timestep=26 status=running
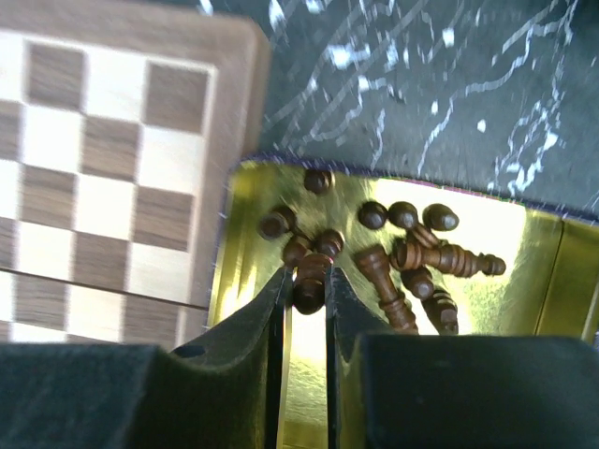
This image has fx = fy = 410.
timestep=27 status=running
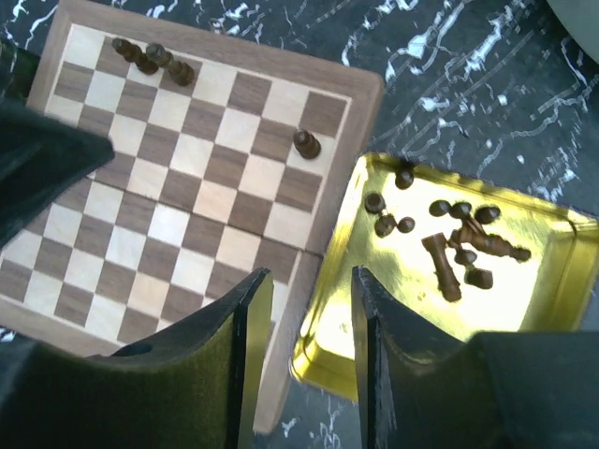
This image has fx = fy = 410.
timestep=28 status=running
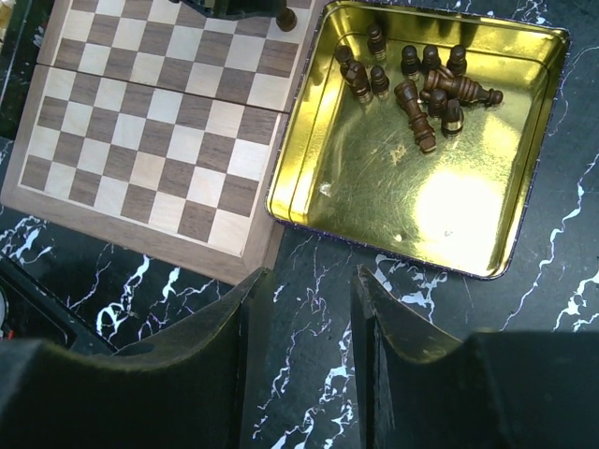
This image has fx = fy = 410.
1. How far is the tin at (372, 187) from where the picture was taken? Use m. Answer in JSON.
{"value_m": 0.321}
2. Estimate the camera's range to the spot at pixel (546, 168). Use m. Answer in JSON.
{"value_m": 0.287}
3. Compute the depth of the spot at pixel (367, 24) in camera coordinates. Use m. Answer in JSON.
{"value_m": 0.312}
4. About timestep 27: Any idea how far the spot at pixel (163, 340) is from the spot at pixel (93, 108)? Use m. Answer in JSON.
{"value_m": 0.327}
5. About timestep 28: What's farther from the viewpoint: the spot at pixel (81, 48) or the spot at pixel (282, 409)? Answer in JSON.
{"value": "spot at pixel (81, 48)"}
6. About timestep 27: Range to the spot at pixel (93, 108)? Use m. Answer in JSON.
{"value_m": 0.352}
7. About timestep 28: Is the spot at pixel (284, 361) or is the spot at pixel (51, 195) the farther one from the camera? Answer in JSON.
{"value": "spot at pixel (51, 195)"}
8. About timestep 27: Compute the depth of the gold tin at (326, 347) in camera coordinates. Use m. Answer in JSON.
{"value_m": 0.321}
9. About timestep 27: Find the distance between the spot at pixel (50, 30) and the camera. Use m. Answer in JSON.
{"value_m": 0.364}
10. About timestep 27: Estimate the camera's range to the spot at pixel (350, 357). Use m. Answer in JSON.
{"value_m": 0.319}
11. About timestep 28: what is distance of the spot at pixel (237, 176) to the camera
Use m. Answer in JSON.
{"value_m": 0.337}
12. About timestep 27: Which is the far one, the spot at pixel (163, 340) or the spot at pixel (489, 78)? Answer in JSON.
{"value": "spot at pixel (489, 78)"}
